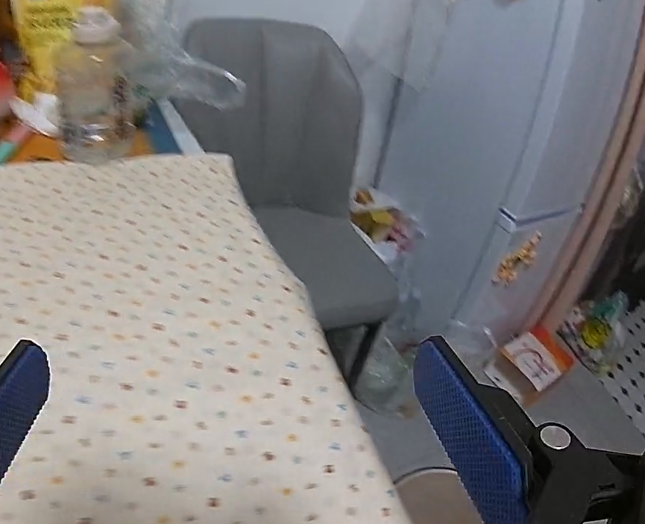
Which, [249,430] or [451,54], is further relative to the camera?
[451,54]

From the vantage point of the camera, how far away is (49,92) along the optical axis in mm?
686

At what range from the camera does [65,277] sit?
1.346ft

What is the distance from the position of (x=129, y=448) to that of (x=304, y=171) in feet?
3.094

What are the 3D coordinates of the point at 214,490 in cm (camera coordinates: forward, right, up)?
(28.8, -6.8, -16.2)

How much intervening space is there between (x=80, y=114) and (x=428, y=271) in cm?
107.9

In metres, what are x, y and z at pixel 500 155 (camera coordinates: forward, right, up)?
(1.071, 0.456, 0.250)

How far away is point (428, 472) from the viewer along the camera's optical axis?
67.8 cm

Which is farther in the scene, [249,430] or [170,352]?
[170,352]

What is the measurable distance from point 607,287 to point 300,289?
1875 millimetres

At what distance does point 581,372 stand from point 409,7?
141.9 centimetres

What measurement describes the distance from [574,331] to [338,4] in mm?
1441

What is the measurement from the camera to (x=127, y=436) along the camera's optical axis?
0.990 ft

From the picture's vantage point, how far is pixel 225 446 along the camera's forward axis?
32.0cm

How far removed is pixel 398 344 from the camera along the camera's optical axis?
133.2 centimetres

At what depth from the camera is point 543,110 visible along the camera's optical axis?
0.934 m

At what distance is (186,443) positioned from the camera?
31.3cm

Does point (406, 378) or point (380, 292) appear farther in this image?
point (406, 378)

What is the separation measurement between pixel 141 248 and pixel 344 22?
3.149 ft

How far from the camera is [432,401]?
0.113 metres

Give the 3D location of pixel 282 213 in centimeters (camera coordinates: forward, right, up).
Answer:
(116.0, -10.2, 12.4)

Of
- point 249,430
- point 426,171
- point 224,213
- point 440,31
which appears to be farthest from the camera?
point 426,171

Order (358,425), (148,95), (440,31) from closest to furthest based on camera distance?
(358,425)
(148,95)
(440,31)
